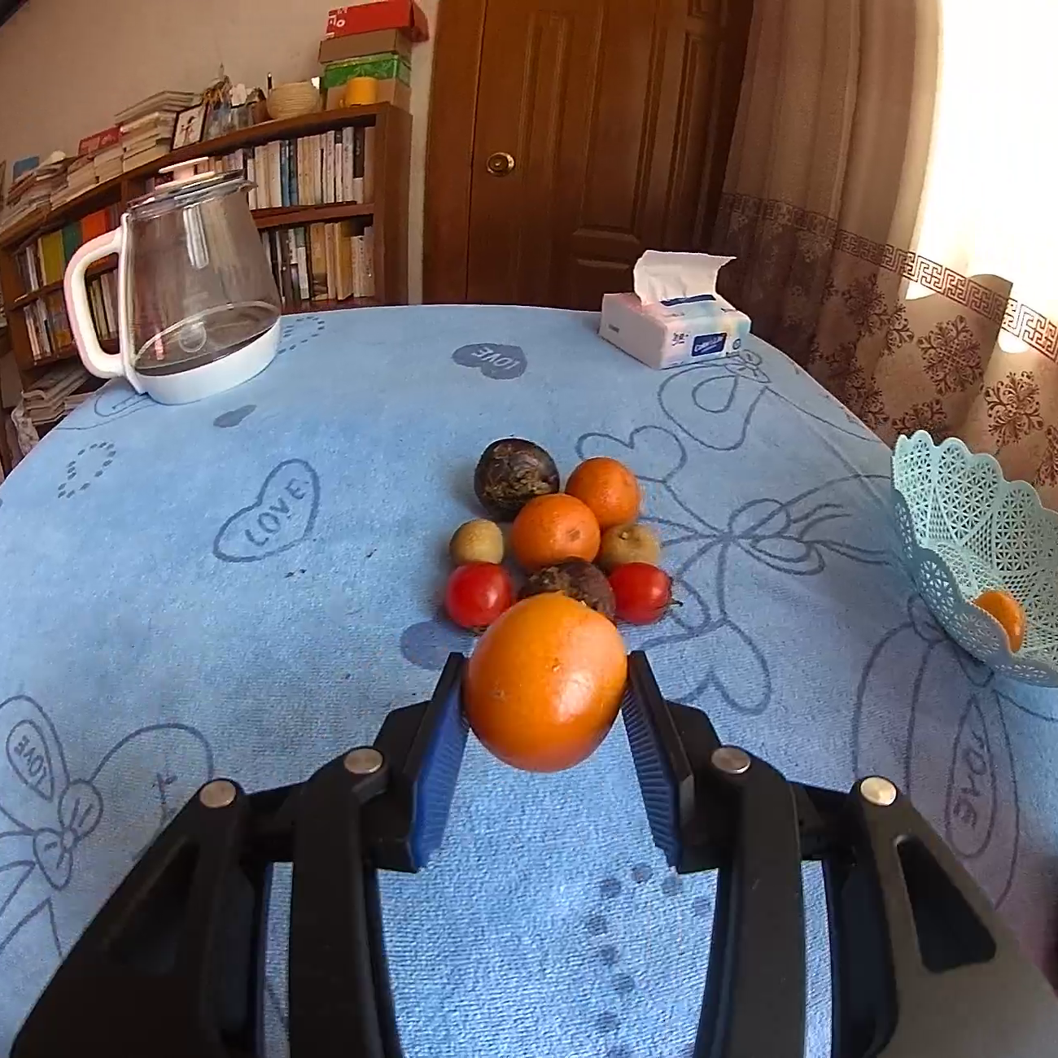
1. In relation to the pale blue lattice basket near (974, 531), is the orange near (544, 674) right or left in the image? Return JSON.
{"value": "left"}
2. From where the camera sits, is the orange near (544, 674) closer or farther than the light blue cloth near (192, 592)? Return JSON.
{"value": "closer"}
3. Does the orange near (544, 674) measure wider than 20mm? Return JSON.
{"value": true}
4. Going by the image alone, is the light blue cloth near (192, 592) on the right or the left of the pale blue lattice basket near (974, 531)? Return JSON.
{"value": "left"}
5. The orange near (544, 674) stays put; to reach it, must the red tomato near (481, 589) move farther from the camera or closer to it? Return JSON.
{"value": "closer"}
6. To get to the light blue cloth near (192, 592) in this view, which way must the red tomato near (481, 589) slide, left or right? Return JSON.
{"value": "left"}
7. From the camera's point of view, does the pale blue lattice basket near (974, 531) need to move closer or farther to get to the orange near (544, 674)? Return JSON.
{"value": "closer"}
